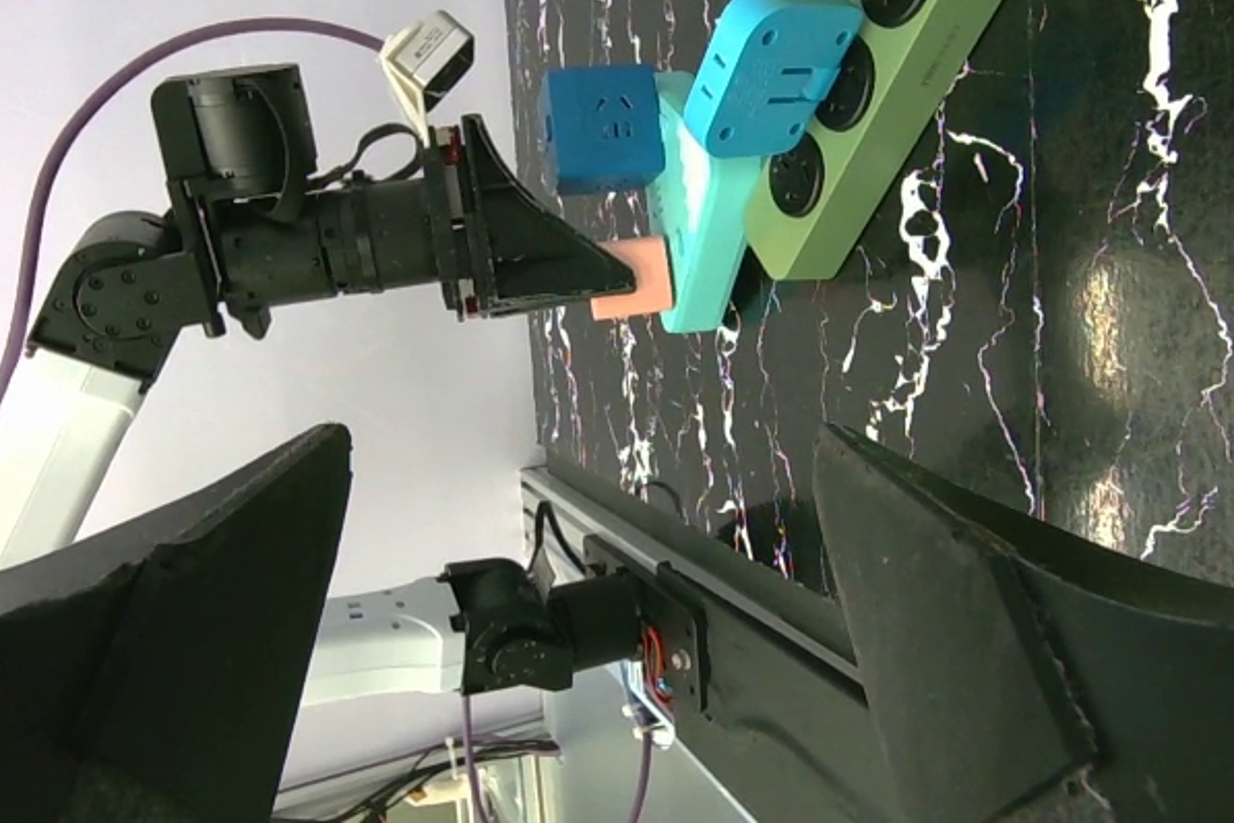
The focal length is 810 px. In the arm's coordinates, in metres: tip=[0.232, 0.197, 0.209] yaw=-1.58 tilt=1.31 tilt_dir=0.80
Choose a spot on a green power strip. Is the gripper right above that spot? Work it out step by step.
Green power strip: pixel (922, 52)
Spot straight below the gripper: right of the image
Error right in the image ≈ -0.101 m
Error up in the image ≈ 0.098 m
Image right, in the arm's axes = (cos(yaw), sin(yaw)) = (cos(-1.58), sin(-1.58)) = (-0.009, -1.000)
Image up, in the arm's axes = (-sin(yaw), cos(yaw)) = (1.000, -0.009)
Move = error right × image right + error up × image up = -0.101 × (-0.009, -1.000) + 0.098 × (1.000, -0.009) = (0.099, 0.100) m
Target = tip + move = (0.232, 0.197) + (0.099, 0.100) = (0.331, 0.297) m
Length of the move = √(0.099² + 0.100²) = 0.141 m
Lined up (within 0.02 m)? 0.141 ≥ 0.02, so no
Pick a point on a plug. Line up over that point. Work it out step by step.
Plug: pixel (780, 42)
Spot straight below the gripper: right of the image
Error right in the image ≈ -0.116 m
Error up in the image ≈ 0.101 m
Image right, in the arm's axes = (cos(yaw), sin(yaw)) = (cos(-1.58), sin(-1.58)) = (-0.009, -1.000)
Image up, in the arm's axes = (-sin(yaw), cos(yaw)) = (1.000, -0.009)
Move = error right × image right + error up × image up = -0.116 × (-0.009, -1.000) + 0.101 × (1.000, -0.009) = (0.102, 0.115) m
Target = tip + move = (0.232, 0.197) + (0.102, 0.115) = (0.334, 0.312) m
Length of the move = √(0.102² + 0.115²) = 0.154 m
Lined up to begin with (within 0.02 m)? 0.154 ≥ 0.02, so no
